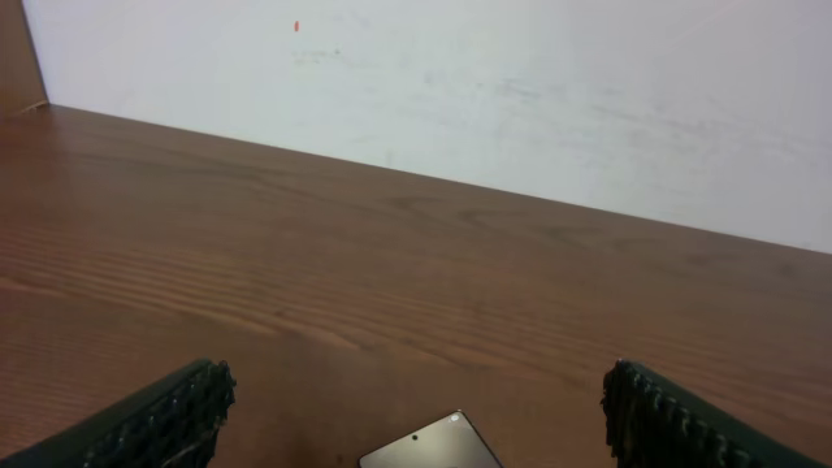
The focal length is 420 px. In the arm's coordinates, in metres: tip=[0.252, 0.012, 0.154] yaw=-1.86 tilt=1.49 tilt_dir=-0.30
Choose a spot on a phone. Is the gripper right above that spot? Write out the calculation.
Phone: pixel (446, 446)
Spot straight below the gripper: below the image
Gap right in the image: about 0.047 m
Gap up in the image: about 0.088 m
Image right, in the arm's axes = (cos(yaw), sin(yaw)) = (cos(-1.86), sin(-1.86)) = (-0.285, -0.958)
Image up, in the arm's axes = (-sin(yaw), cos(yaw)) = (0.958, -0.285)
Move = gap right * image right + gap up * image up = 0.047 * (-0.285, -0.958) + 0.088 * (0.958, -0.285) = (0.071, -0.070) m
Target = tip + move = (0.252, 0.012) + (0.071, -0.070) = (0.323, -0.058) m
Length of the move = sqrt(0.071^2 + (-0.070)^2) = 0.100 m
Lined up (within 0.02 m)? 0.100 >= 0.02, so no
